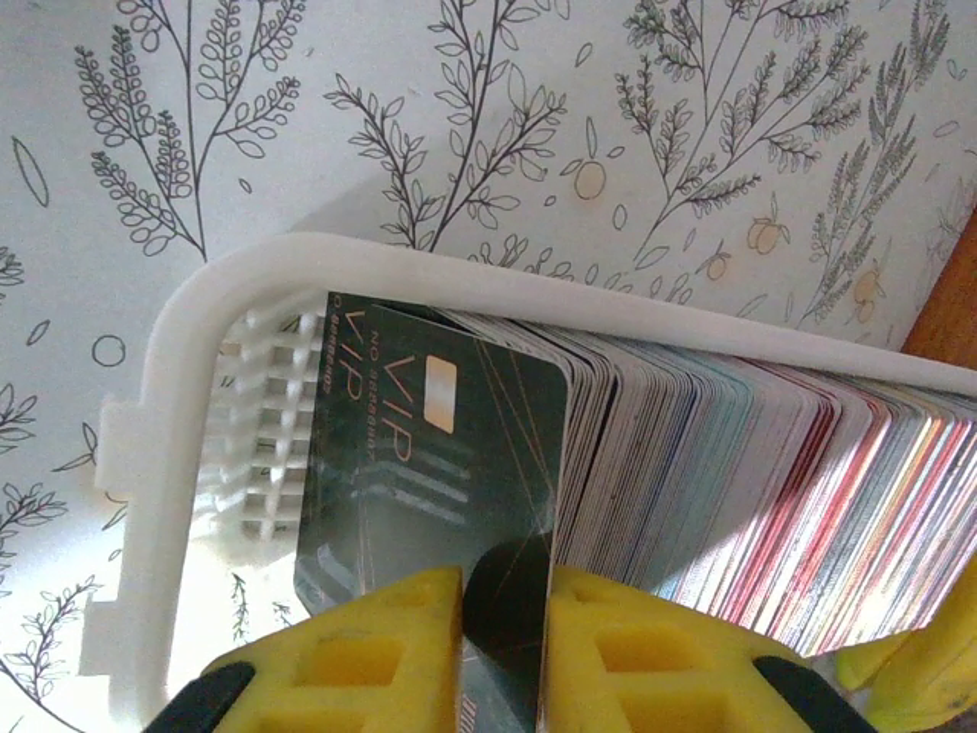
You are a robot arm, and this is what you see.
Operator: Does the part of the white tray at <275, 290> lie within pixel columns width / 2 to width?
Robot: no
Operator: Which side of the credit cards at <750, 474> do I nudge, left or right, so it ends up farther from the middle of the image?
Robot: left
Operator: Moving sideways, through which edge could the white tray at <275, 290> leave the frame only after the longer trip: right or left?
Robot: right
